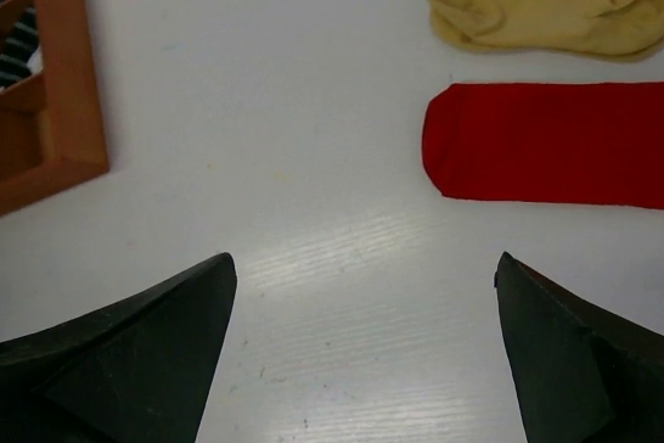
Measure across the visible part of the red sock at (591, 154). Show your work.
Actual size ≈ 7.6 cm
Edge pixels: (591, 85), (591, 203)
Size in pixels = 203 - 85 = 118 px
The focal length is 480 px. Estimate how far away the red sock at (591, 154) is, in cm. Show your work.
Depth = focal length · actual size / size in pixels = 480 · 7.6 / 118 = 30.9 cm
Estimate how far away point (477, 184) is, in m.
0.326
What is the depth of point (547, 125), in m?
0.312
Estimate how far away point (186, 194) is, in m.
0.415
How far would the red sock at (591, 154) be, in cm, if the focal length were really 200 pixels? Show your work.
Depth = focal length · actual size / size in pixels = 200 · 7.6 / 118 = 12.9 cm
